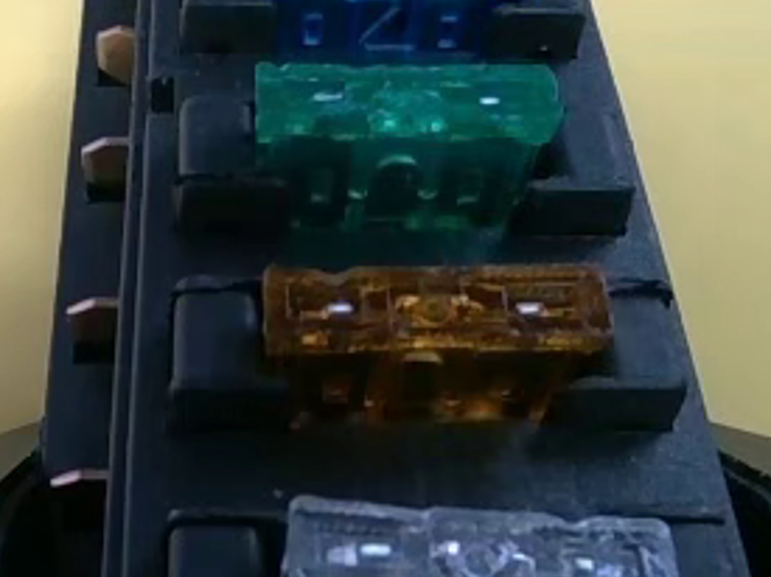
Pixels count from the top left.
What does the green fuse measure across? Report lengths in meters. 0.011 m.
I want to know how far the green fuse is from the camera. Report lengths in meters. 0.075 m.
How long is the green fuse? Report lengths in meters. 0.019 m.
